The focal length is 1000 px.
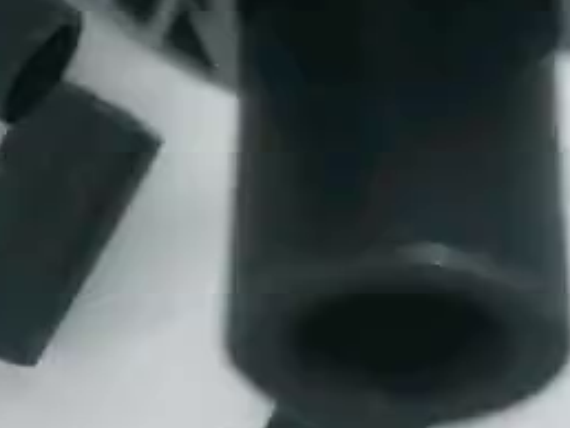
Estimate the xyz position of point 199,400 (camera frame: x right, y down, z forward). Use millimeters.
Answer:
(-22, 48, 257)

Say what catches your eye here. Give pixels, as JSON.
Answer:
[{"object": "black sleeve", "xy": [398, 201]}]

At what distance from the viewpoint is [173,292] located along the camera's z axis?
10.17 inches

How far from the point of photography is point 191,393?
0.843 feet

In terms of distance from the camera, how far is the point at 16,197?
0.223 metres

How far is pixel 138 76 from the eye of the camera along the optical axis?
0.855 ft

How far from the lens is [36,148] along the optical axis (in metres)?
0.223

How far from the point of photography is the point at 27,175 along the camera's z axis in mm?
223

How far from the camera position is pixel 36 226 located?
22.2 cm

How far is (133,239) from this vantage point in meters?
0.259
